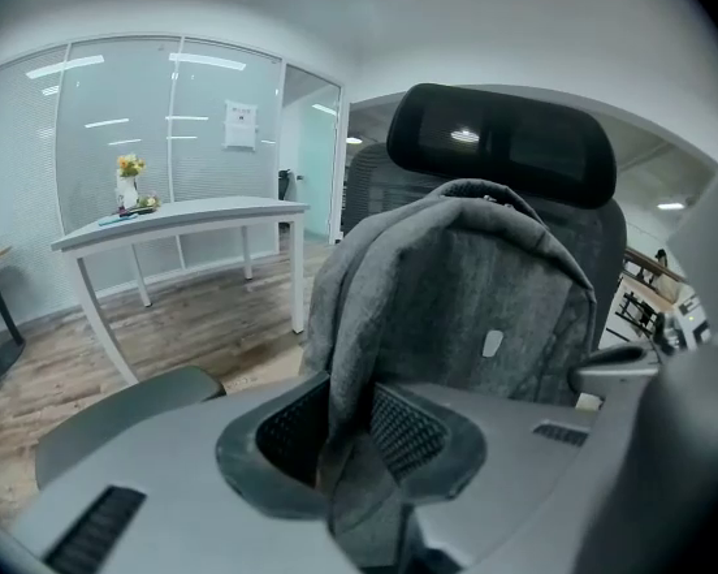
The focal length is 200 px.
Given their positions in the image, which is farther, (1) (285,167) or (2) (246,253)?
(1) (285,167)

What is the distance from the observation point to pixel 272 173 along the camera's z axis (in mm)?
1895

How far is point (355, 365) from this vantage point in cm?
8.7

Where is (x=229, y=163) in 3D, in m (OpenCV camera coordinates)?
(-1.279, -1.227, 1.503)

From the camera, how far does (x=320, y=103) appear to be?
2.119 meters

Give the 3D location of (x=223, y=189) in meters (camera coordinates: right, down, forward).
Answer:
(-1.361, -0.976, 1.577)

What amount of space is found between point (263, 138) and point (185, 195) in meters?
1.013

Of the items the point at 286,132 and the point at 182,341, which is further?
the point at 286,132

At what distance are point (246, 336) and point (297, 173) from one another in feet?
9.862

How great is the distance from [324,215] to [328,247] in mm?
595

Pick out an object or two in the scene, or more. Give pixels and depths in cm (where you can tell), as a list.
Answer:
- bag (478,303)
- white desk (177,220): 47.3 cm

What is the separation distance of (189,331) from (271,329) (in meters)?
0.548

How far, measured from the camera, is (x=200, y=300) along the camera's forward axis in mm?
1293

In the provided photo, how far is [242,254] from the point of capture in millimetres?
1979

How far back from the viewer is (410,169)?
293 millimetres

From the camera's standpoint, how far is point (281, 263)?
6.995 feet

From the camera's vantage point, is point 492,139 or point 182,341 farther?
point 182,341

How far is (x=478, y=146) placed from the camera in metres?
0.235
